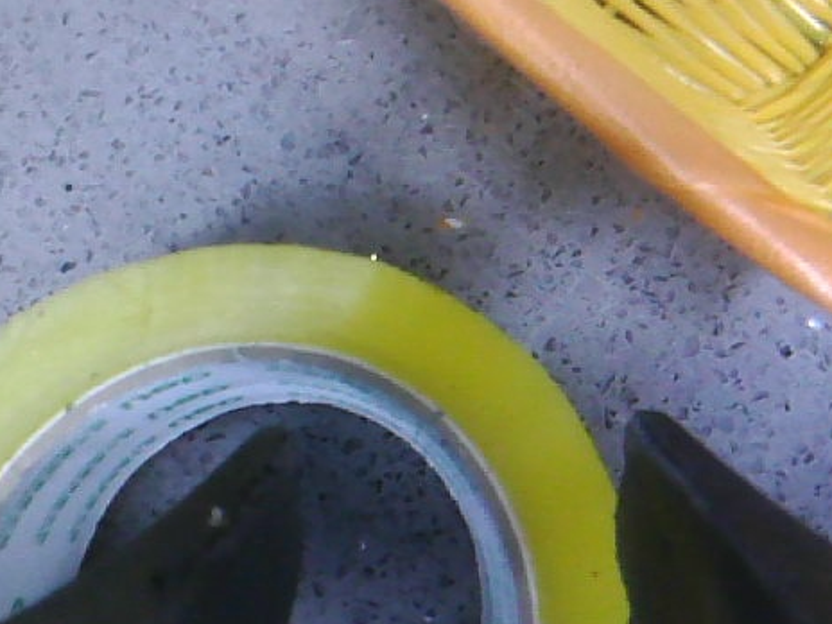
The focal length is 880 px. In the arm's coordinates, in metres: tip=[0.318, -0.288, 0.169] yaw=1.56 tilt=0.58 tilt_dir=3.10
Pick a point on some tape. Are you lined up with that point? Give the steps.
Tape: at (8, 465)
Spot straight below the gripper: (440, 514)
Offset right in the picture ~ -0.060 m
Offset up in the picture ~ 0.006 m
Picture right, in the arm's axes = (cos(yaw), sin(yaw)) = (cos(1.56), sin(1.56)) = (0.011, 1.000)
Picture up, in the arm's axes = (-sin(yaw), cos(yaw)) = (-1.000, 0.011)
Move = offset right * picture right + offset up * picture up = -0.060 * (0.011, 1.000) + 0.006 * (-1.000, 0.011) = (-0.007, -0.060) m
Goal = tip + move = (0.318, -0.288) + (-0.007, -0.060) = (0.311, -0.348) m
Distance to move = sqrt((-0.007)**2 + (-0.060)**2) = 0.060 m
Lined up (within 0.02 m)? 0.060 >= 0.02, so no
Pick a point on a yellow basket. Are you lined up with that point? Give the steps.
Yellow basket: at (788, 49)
Spot straight below the gripper: (440, 514)
Offset right in the picture ~ 0.066 m
Offset up in the picture ~ 0.092 m
Picture right, in the arm's axes = (cos(yaw), sin(yaw)) = (cos(1.56), sin(1.56)) = (0.011, 1.000)
Picture up, in the arm's axes = (-sin(yaw), cos(yaw)) = (-1.000, 0.011)
Move = offset right * picture right + offset up * picture up = 0.066 * (0.011, 1.000) + 0.092 * (-1.000, 0.011) = (-0.091, 0.067) m
Goal = tip + move = (0.318, -0.288) + (-0.091, 0.067) = (0.227, -0.221) m
Distance to move = sqrt((-0.091)**2 + 0.067**2) = 0.113 m
Lined up (within 0.02 m)? 0.113 >= 0.02, so no
